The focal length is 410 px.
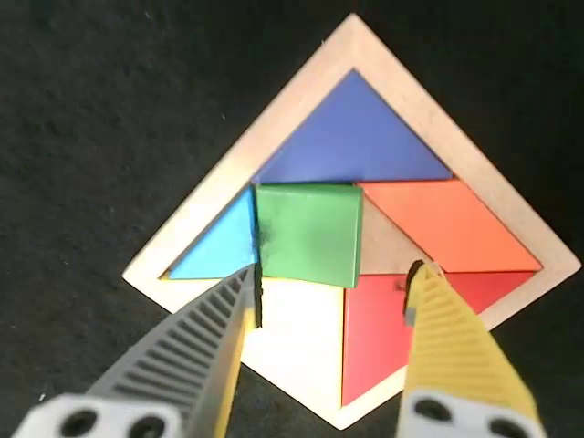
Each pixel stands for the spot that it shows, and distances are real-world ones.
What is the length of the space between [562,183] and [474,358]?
0.089 m

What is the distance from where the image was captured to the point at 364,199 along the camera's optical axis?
0.454 feet

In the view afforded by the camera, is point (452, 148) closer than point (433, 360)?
No

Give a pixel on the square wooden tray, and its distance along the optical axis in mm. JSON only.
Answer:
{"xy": [416, 101], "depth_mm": 126}

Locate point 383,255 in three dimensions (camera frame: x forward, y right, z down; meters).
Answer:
(0.149, 0.036, 0.015)

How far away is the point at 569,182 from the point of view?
0.467 ft

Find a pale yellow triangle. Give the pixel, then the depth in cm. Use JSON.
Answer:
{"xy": [292, 338], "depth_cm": 16.7}

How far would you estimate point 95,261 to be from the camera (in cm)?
16.1

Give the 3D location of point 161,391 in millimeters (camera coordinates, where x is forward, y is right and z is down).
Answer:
(81, -23, 34)

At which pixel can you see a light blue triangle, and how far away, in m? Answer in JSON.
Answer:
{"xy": [219, 247], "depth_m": 0.152}

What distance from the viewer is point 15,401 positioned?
19.5 cm

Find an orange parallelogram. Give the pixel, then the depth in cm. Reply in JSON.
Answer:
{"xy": [447, 223], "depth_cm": 14.0}

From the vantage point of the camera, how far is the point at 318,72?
12.6cm

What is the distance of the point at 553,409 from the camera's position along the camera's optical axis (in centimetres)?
18.8

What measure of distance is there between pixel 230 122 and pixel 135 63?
0.112ft

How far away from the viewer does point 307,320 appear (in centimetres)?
16.3

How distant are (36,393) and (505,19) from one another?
0.239 metres

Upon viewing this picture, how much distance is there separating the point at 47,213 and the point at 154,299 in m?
0.051

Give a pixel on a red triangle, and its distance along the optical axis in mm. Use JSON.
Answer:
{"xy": [383, 332], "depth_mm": 163}

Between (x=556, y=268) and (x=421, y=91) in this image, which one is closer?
(x=421, y=91)

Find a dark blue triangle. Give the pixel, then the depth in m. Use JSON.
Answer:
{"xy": [357, 138], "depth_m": 0.132}

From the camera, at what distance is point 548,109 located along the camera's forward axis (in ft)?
0.434

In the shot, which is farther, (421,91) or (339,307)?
(339,307)
